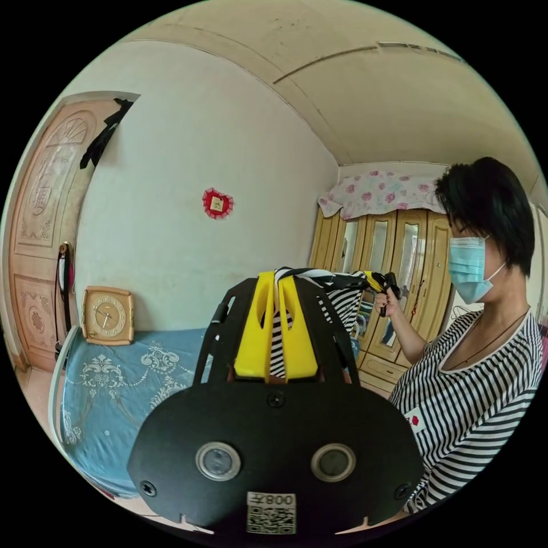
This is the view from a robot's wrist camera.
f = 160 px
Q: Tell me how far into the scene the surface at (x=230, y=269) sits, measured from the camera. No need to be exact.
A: 1.6 m
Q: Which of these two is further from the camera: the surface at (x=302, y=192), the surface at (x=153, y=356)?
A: The surface at (x=302, y=192)
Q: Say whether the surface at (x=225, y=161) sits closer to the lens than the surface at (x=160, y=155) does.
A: No
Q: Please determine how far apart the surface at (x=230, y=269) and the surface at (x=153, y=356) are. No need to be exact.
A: 1.0 m
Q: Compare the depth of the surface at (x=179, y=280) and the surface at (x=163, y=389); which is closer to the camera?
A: The surface at (x=163, y=389)
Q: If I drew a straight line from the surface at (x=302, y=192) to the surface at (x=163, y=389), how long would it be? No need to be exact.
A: 2.6 m
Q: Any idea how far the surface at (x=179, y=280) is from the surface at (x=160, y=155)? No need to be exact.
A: 1.1 m
